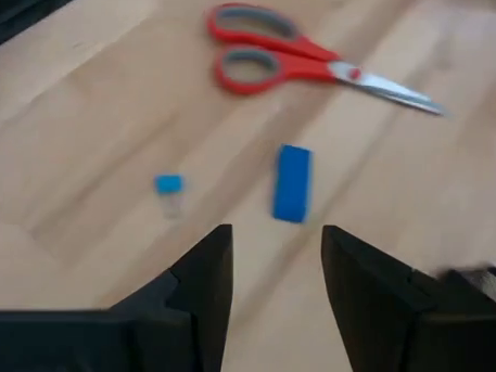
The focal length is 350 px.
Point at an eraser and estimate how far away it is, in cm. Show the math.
Pixel: (292, 182)
Edge pixels: (289, 221), (297, 146)
Apparent size = sqrt((297 - 289)^2 + (221 - 146)^2) = 75 px
True size: about 4.8 cm
Distance from the camera = focal length * true size / apparent size = 350 * 4.8 / 75 = 22.4 cm
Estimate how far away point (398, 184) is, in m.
0.241
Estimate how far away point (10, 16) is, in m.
0.228
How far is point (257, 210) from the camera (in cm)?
21.5
